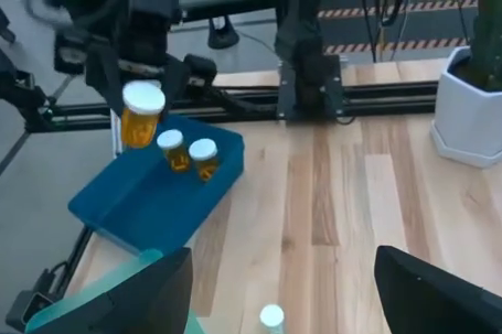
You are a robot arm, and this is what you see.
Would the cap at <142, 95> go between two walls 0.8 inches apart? No.
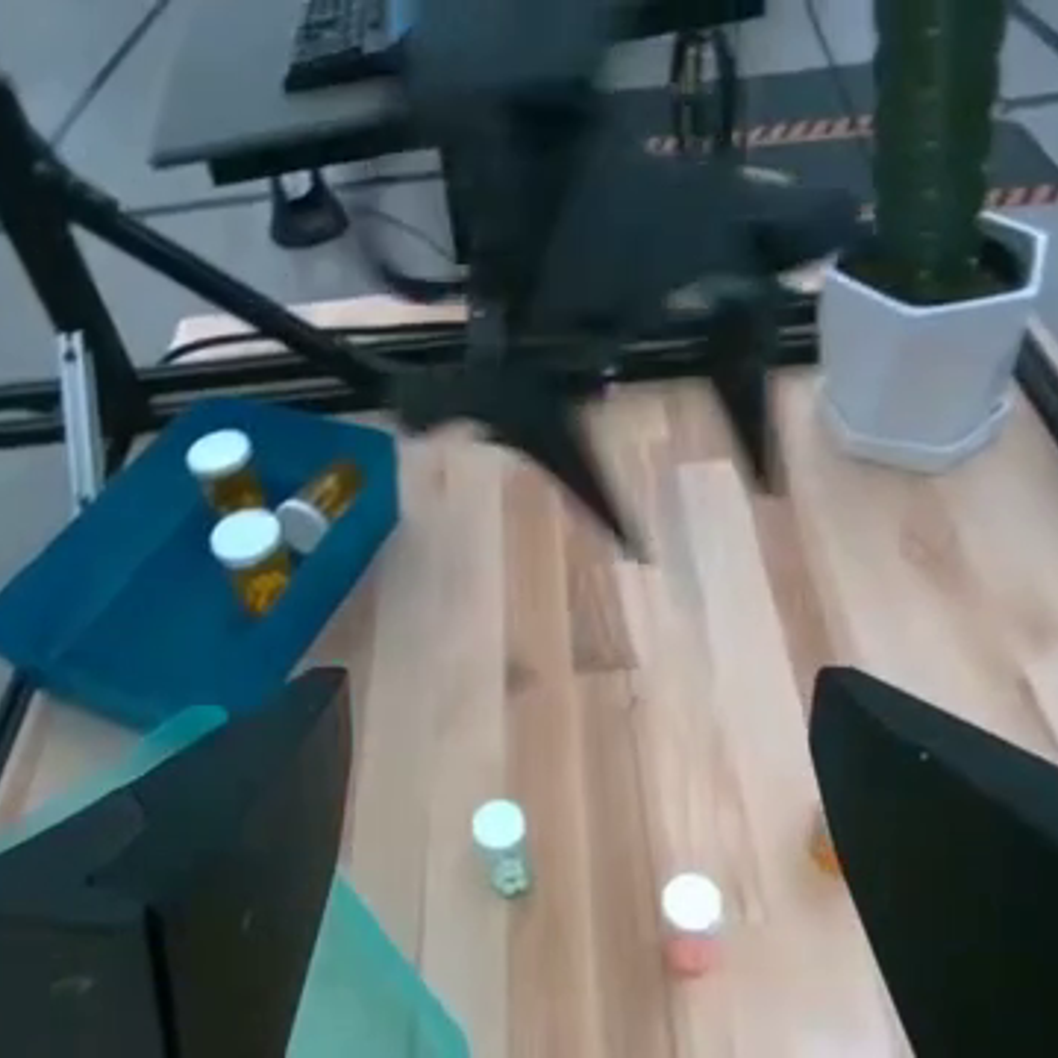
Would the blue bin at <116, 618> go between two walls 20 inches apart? Yes.
